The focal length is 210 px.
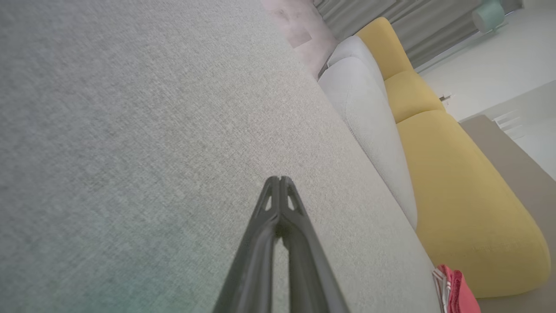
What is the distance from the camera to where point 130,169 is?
4.32 inches

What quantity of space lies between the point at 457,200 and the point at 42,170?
107.9cm

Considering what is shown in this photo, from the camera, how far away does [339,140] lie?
12.83 inches

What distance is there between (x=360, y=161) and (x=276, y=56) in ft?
0.71

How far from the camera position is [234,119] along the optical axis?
172 millimetres

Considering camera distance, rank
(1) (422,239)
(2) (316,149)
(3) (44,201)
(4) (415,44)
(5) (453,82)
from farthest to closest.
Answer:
(4) (415,44), (5) (453,82), (1) (422,239), (2) (316,149), (3) (44,201)

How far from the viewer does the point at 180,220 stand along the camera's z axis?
0.391 ft

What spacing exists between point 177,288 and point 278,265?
0.07m

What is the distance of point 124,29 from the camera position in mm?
132

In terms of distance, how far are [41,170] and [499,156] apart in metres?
1.77

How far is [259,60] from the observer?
238 millimetres

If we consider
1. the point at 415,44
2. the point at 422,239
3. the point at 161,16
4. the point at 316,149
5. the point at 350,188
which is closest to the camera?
the point at 161,16

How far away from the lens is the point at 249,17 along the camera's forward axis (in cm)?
27.3

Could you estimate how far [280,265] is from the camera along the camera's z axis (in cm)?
15.6

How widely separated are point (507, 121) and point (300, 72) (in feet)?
6.50

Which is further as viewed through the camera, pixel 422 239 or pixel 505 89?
pixel 505 89

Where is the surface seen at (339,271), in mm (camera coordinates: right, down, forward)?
(58, 100, 199)

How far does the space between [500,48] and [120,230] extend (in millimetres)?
3266

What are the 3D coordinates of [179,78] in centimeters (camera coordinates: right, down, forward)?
(-7.0, -6.2, 14.8)

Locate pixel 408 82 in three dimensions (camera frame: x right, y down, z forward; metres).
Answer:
(1.239, -0.793, 1.989)

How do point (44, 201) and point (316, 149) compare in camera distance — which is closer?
point (44, 201)

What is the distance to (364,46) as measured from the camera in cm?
215.8

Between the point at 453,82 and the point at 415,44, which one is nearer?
the point at 453,82
